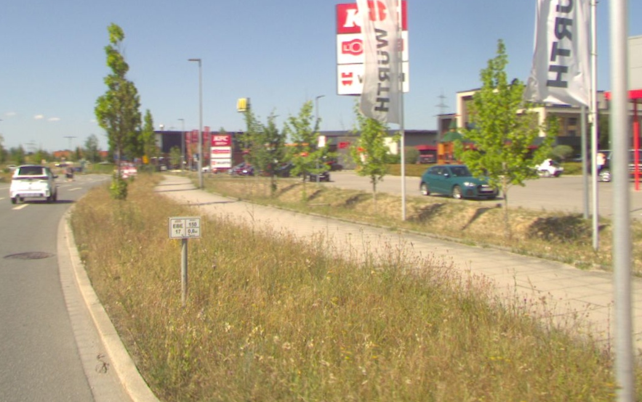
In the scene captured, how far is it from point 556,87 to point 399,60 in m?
7.03

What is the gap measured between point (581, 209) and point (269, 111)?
19.2 metres

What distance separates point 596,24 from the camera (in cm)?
1255

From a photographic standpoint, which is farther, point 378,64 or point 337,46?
point 337,46

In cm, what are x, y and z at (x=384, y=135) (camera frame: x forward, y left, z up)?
(2264, -223, 230)

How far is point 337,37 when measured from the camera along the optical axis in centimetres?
7238

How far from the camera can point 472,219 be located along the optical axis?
21992mm

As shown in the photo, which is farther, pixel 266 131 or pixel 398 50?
pixel 266 131

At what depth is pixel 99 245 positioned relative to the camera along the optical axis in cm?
892

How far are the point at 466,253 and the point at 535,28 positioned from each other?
4.96 metres

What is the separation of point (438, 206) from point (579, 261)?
667 inches

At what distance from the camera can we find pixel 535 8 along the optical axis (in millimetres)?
11799

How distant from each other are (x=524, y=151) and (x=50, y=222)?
11782 millimetres

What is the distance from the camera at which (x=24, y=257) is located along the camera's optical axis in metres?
9.06

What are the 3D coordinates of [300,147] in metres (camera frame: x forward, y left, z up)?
(30.20, 1.11, 2.55)

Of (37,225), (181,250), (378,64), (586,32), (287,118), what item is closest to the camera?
(181,250)

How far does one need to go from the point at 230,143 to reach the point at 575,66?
49.7m

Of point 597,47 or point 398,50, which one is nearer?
point 597,47

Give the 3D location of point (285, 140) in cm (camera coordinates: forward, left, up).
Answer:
(3575, 215, 344)

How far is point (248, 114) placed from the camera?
140 ft

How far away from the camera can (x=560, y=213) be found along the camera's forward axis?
66.4ft

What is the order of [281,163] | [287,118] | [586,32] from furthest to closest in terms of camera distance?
[281,163] > [287,118] > [586,32]

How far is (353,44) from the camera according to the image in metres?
71.9
